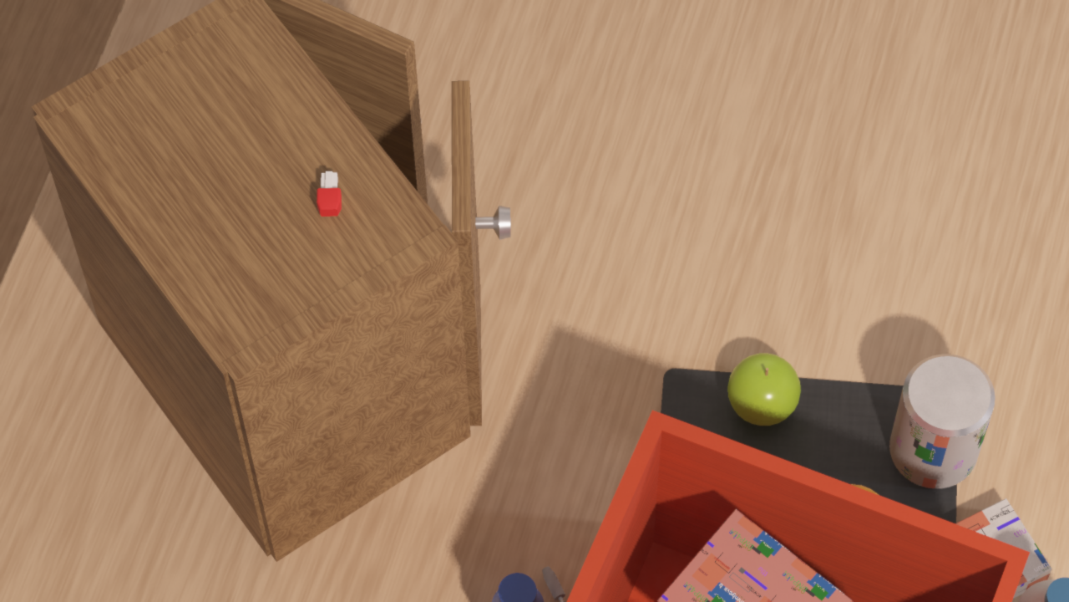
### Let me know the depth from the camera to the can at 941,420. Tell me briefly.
222 centimetres.

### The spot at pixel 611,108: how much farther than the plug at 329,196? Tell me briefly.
About 45 centimetres.

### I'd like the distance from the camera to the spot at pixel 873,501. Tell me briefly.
Estimated at 206 centimetres.

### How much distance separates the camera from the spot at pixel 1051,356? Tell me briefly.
The spot at pixel 1051,356 sits about 237 centimetres away.

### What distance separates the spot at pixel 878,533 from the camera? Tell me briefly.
It's about 209 centimetres away.

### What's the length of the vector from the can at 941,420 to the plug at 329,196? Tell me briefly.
Close to 54 centimetres.

